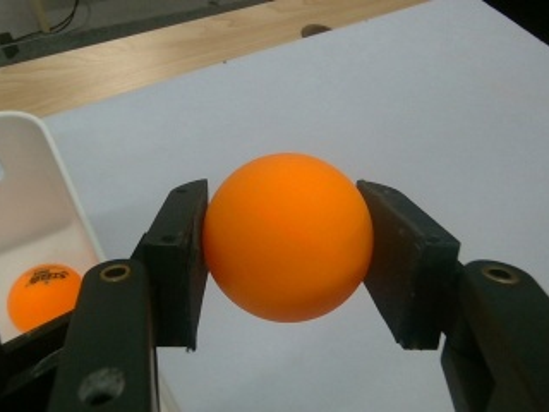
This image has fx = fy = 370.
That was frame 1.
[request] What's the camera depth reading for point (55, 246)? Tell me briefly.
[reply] 0.236 m or so.
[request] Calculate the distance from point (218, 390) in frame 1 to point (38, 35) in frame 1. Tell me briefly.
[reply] I get 1.639 m.
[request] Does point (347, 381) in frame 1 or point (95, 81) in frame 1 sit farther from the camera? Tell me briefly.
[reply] Point (95, 81) in frame 1 is further away.
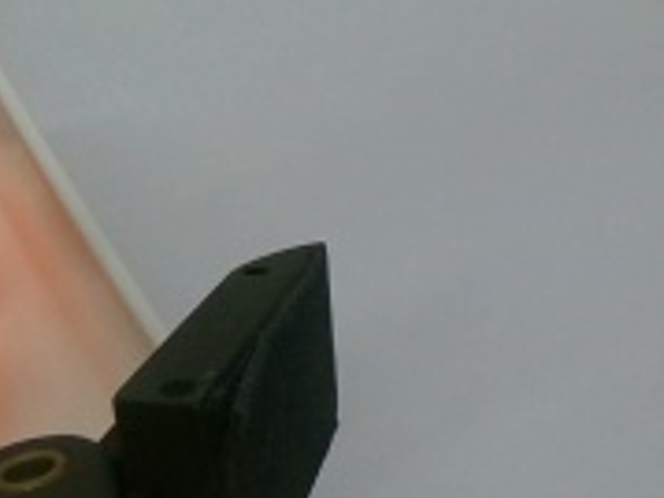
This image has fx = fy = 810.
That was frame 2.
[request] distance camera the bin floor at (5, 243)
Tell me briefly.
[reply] 0.262 m, roughly.
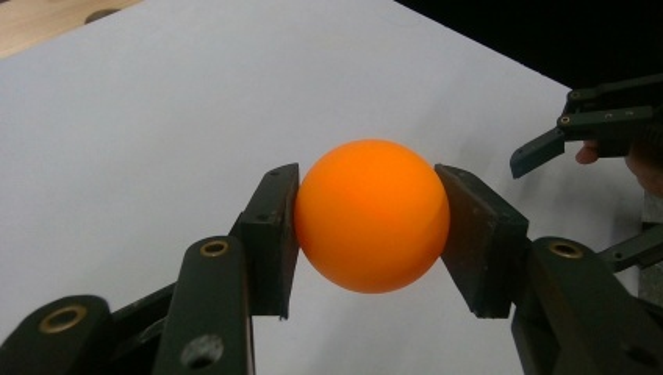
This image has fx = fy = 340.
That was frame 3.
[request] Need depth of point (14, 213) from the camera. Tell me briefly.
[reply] Close to 0.202 m.
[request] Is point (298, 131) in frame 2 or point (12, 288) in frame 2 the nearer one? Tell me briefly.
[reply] It's point (12, 288) in frame 2.
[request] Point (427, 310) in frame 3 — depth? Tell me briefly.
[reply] Its depth is about 0.215 m.
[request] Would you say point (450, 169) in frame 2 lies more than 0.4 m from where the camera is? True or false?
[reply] false
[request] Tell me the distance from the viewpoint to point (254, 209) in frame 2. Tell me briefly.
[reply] Maybe 0.278 m.
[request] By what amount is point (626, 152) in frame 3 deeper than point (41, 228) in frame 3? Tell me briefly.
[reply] 0.030 m more distance.
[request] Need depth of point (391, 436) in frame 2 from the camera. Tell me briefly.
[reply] I'd estimate 0.232 m.
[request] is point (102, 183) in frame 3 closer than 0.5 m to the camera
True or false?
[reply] true
